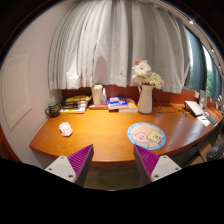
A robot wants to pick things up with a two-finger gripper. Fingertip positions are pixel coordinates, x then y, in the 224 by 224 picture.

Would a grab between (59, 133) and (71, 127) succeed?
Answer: Yes

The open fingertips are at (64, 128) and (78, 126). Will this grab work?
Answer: No

